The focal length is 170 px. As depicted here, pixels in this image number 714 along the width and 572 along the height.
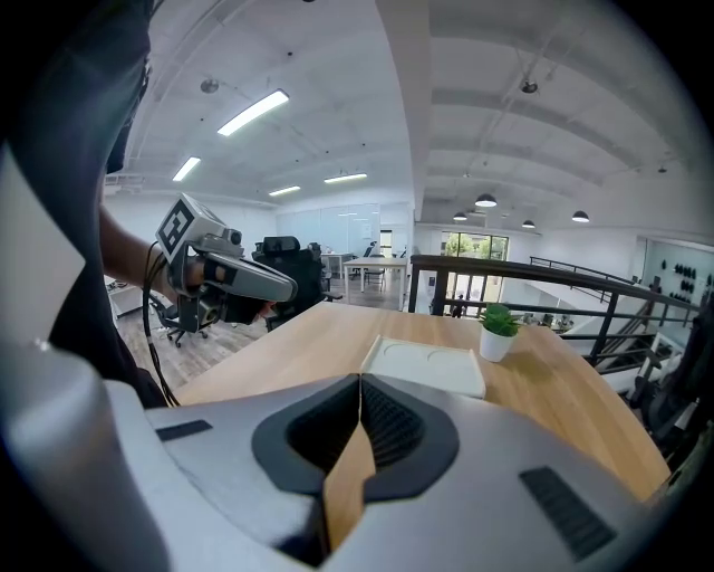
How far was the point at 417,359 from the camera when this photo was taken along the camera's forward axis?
357 millimetres

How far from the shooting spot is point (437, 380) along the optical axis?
293mm

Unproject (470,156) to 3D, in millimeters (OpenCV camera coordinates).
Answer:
(2576, -3134, 2860)

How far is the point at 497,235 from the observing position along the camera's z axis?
183.07 inches

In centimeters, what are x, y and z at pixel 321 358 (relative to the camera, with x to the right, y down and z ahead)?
(-11.0, 19.6, 47.5)

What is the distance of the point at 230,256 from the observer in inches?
7.31

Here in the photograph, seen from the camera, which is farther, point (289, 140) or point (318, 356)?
point (289, 140)

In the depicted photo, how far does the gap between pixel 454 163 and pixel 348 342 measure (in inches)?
195.88

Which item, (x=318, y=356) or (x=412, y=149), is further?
(x=412, y=149)

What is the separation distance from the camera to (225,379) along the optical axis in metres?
0.352

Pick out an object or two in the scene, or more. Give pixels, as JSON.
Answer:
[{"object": "railing", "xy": [536, 269]}]

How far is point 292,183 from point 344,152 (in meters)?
2.239

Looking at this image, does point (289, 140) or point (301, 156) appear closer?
point (289, 140)

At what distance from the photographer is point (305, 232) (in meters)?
5.235

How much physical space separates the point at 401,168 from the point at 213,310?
5354mm

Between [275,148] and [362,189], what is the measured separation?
2638 mm

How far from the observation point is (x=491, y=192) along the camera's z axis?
4.205 meters

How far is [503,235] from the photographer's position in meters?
4.560
